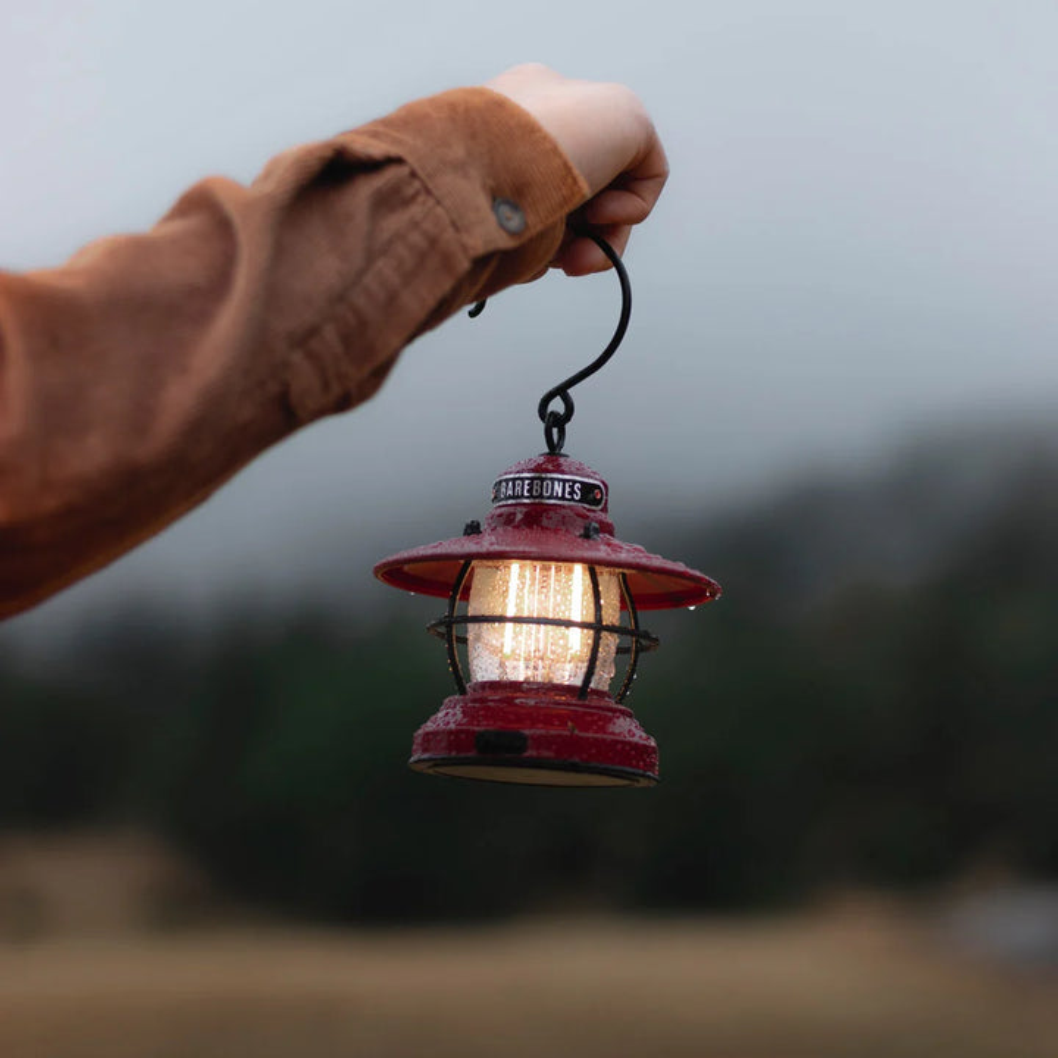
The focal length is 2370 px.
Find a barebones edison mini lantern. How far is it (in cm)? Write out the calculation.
Position in the image: (542, 619)
Endpoints: (525, 782), (591, 235)
Size in pixels = √((591 − 525)² + (782 − 235)²) = 551 px
Physical size ≈ 18.6 cm
Distance from the camera = focal length × physical size ÷ size in pixels = 2370 × 18.6 ÷ 551 = 80.0 cm
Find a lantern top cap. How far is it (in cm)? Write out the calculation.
Position in the image: (548, 538)
Endpoints: (384, 559), (719, 588)
Size in pixels = √((719 − 384)² + (588 − 559)²) = 336 px
Physical size ≈ 11.4 cm
Distance from the camera = focal length × physical size ÷ size in pixels = 2370 × 11.4 ÷ 336 = 80.4 cm
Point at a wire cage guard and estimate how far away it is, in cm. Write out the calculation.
Position in the image: (591, 626)
Endpoints: (429, 623), (659, 641)
Size in pixels = √((659 − 429)² + (641 − 623)²) = 231 px
Physical size ≈ 8.0 cm
Distance from the camera = focal length × physical size ÷ size in pixels = 2370 × 8.0 ÷ 231 = 82.1 cm
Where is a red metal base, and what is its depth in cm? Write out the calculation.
Position in the image: (535, 738)
Endpoints: (418, 732), (656, 747)
Size in pixels = √((656 − 418)² + (747 − 732)²) = 238 px
Physical size ≈ 7.7 cm
Distance from the camera = focal length × physical size ÷ size in pixels = 2370 × 7.7 ÷ 238 = 76.7 cm
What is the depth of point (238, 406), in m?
0.498
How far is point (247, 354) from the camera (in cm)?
49.7
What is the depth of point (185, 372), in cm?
49.3
